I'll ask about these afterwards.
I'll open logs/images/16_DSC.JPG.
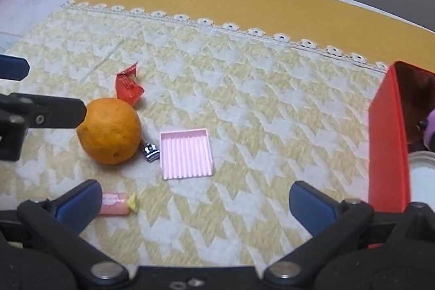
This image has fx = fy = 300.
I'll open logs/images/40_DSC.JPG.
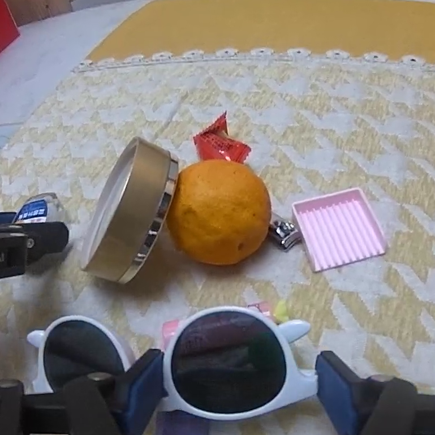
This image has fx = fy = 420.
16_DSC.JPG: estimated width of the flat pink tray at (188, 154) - 1.8 inches.
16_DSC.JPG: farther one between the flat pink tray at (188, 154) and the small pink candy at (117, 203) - The flat pink tray.
